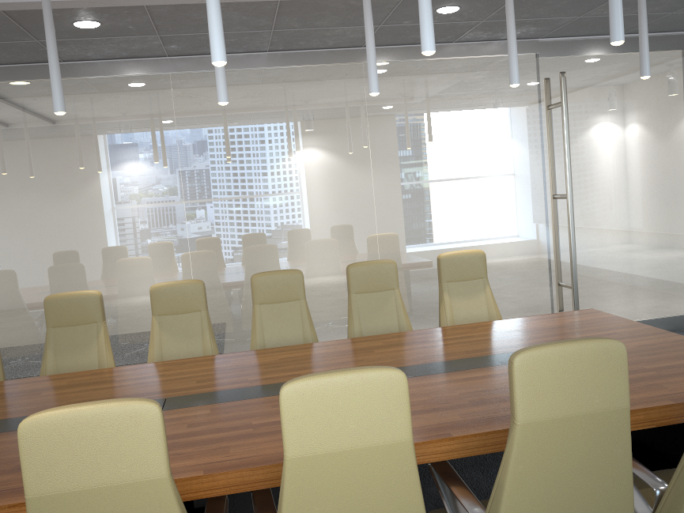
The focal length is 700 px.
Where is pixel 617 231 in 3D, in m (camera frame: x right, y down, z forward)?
(3.22, -0.29, 8.11)

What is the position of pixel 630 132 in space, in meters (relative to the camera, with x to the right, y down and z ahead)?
(3.35, -1.44, 8.04)

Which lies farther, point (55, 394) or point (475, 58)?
point (475, 58)

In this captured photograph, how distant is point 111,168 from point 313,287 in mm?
2402

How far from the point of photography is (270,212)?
7.45 m

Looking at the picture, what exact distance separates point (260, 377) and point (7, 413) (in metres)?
1.46

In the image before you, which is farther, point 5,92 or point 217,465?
point 5,92

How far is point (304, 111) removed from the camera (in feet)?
24.3

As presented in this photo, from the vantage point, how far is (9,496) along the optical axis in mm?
2865

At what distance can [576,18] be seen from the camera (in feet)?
22.5

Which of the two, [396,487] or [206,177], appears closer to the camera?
[396,487]

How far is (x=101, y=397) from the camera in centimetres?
425

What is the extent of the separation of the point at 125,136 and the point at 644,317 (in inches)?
244

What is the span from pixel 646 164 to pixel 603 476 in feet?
21.0

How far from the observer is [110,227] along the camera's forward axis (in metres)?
7.21

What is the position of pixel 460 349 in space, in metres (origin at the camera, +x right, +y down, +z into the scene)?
(0.79, 0.62, 4.62)

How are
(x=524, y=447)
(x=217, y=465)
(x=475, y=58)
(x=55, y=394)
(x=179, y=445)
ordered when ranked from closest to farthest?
(x=524, y=447) < (x=217, y=465) < (x=179, y=445) < (x=55, y=394) < (x=475, y=58)

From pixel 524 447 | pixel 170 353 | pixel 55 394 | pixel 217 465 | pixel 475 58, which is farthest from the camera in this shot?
pixel 475 58

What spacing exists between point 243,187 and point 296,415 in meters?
5.31

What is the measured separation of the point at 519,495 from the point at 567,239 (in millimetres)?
5932

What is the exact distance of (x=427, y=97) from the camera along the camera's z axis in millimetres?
7609

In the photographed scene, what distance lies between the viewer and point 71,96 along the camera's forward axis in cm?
706

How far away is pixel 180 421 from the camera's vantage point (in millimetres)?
3637
